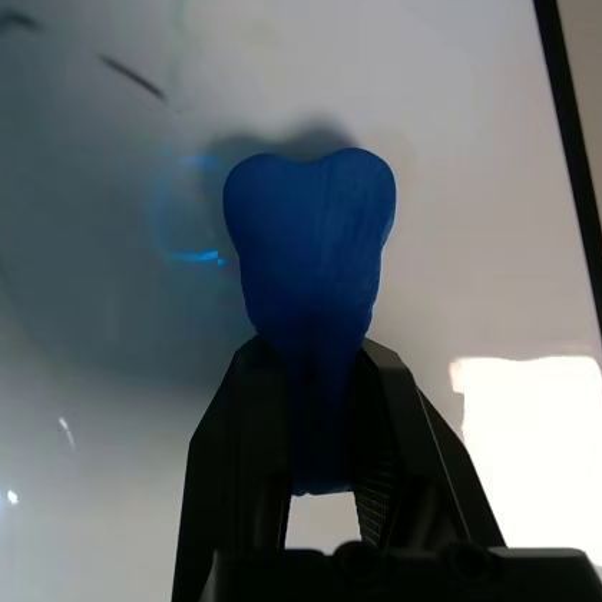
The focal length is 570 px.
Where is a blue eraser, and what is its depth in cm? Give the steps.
Location: (307, 222)
Endpoints: (309, 162), (309, 492)
Size in the image = 492 - 162 = 330 px
Actual size ≈ 7.3 cm
Distance from the camera = focal length · actual size / size in the image = 570 · 7.3 / 330 = 12.6 cm
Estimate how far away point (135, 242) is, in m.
0.15
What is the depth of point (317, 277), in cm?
12.1
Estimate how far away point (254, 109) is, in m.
0.14
